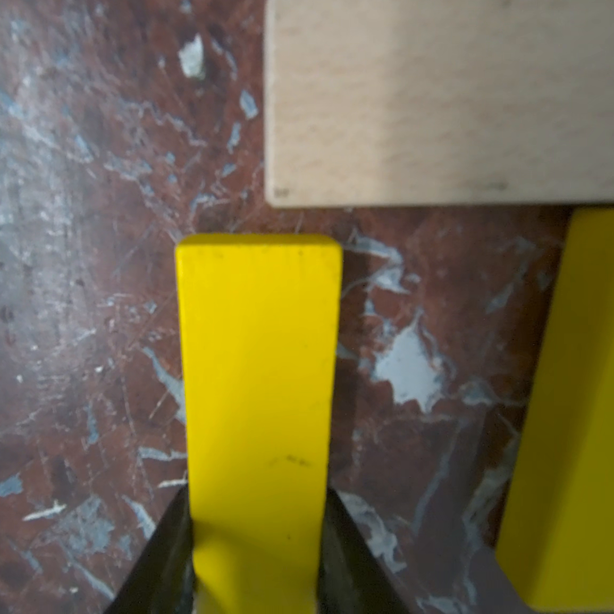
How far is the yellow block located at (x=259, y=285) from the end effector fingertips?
The yellow block located at (x=259, y=285) is 6.1 cm away.
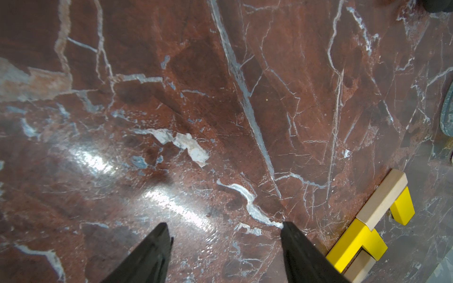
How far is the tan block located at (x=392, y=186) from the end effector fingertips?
The tan block located at (x=392, y=186) is 27.4 cm away.
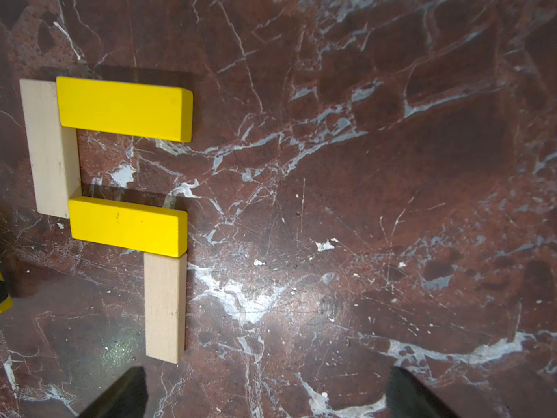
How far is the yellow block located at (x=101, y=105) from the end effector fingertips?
The yellow block located at (x=101, y=105) is 18.3 cm away.
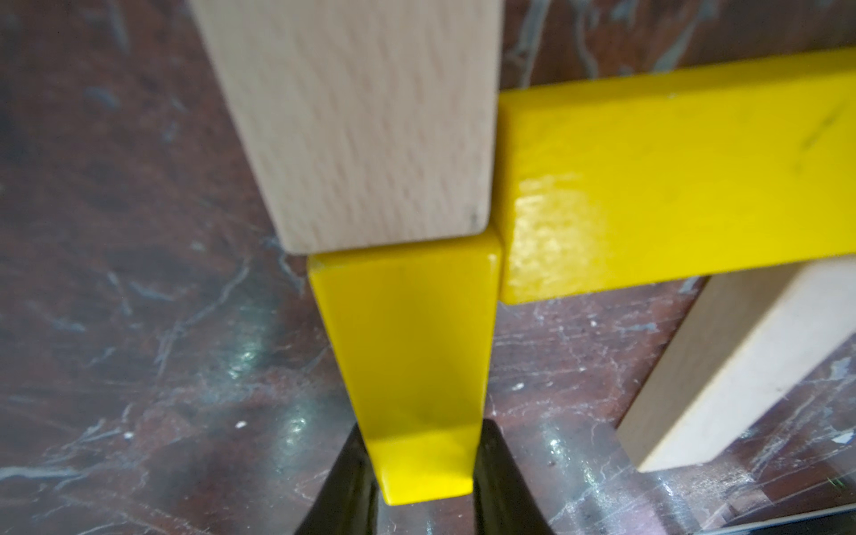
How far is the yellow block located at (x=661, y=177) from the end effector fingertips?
The yellow block located at (x=661, y=177) is 8.8 cm away.
